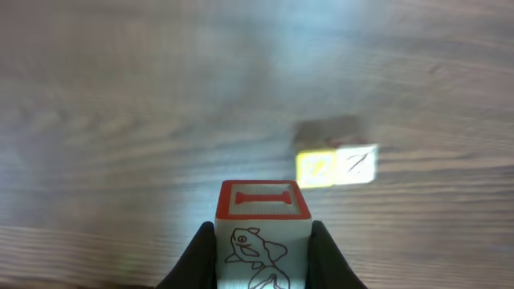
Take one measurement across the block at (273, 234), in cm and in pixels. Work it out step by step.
Physical span ≈ 2.9 cm
Endpoints: (216, 234), (309, 234)
Span in the image = 309 − 216 = 93 px
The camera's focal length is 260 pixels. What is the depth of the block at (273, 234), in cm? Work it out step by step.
Depth = focal length × physical span ÷ span in the image = 260 × 2.9 ÷ 93 = 8.1 cm
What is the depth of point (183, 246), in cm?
26.5
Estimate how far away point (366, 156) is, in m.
0.202
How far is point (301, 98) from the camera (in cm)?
21.9
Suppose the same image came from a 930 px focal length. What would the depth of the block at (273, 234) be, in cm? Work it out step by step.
Depth = focal length × physical span ÷ span in the image = 930 × 2.9 ÷ 93 = 29.0 cm
